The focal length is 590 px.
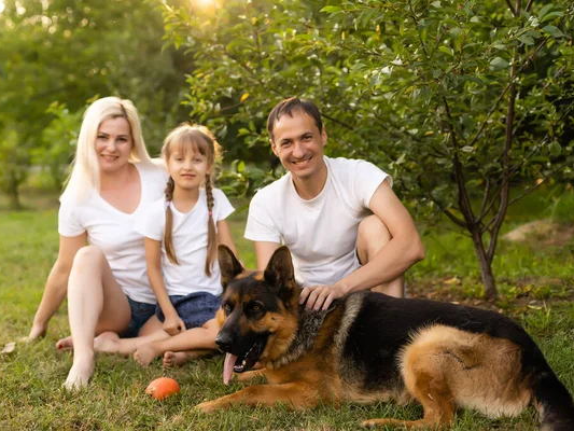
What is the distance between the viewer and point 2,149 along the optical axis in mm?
15841

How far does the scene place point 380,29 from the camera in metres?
4.76

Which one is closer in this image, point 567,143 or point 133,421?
point 133,421

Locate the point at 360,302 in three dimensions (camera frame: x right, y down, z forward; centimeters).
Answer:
(45, 53, 363)

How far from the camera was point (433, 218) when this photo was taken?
5610 millimetres

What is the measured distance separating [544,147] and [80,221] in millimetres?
3829

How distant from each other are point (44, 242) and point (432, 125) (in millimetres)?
7463

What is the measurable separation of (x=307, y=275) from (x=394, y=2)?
197 cm

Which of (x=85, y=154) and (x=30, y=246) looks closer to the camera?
(x=85, y=154)

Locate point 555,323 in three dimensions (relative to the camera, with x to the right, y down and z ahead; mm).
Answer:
(2053, 829, 4540)

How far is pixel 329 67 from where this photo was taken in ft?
16.4

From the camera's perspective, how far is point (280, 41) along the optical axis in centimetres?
489

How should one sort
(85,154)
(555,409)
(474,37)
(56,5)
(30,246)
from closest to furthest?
(555,409) < (474,37) < (85,154) < (30,246) < (56,5)

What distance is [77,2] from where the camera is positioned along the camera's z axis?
17.1 meters

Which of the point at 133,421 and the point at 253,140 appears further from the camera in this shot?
the point at 253,140

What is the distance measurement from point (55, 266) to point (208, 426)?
2364 mm

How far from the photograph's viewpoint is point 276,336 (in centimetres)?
351

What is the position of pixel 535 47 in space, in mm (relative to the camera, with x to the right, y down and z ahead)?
(1789, -1205, 4263)

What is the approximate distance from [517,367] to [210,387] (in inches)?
74.3

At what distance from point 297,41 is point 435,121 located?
1223 mm

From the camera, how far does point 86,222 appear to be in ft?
15.5

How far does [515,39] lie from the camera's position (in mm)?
3389

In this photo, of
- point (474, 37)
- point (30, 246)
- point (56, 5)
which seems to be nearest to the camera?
point (474, 37)
